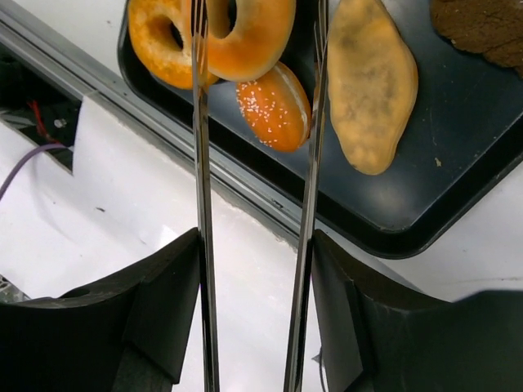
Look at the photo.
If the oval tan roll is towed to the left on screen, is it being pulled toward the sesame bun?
yes
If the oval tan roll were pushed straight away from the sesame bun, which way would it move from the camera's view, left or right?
right
